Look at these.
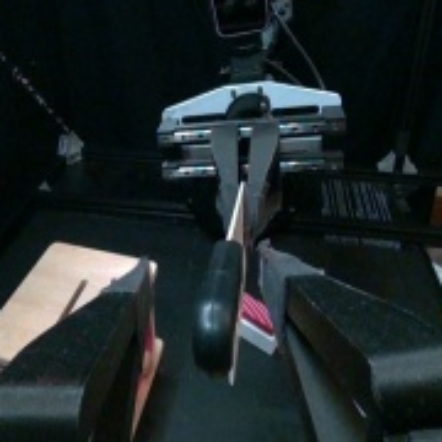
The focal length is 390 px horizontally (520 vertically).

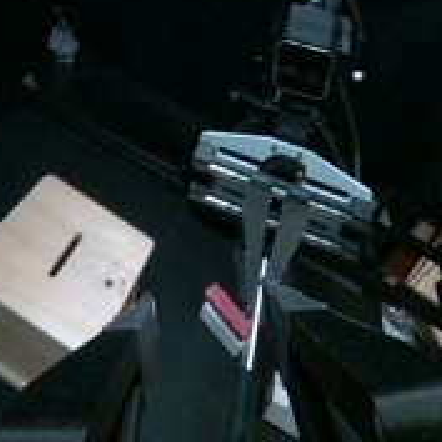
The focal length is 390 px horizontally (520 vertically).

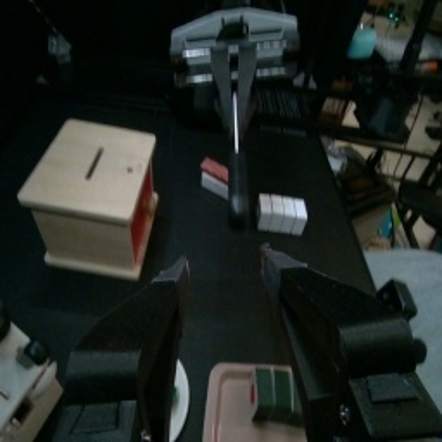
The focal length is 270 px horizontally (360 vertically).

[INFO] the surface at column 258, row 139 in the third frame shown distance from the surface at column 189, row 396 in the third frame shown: 50.3 cm
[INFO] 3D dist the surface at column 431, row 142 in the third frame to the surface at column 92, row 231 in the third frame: 331.3 cm
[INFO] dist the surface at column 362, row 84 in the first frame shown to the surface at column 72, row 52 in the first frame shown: 63.2 cm
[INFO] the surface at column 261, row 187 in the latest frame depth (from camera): 59.8 cm
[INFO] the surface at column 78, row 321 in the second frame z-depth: 37.0 cm
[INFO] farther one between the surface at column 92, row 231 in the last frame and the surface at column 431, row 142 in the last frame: the surface at column 431, row 142 in the last frame
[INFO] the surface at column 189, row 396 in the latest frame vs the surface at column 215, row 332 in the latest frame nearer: the surface at column 189, row 396 in the latest frame
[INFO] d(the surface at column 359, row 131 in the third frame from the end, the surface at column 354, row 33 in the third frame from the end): 16.2 cm
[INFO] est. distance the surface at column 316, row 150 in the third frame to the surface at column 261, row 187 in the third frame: 21.2 cm
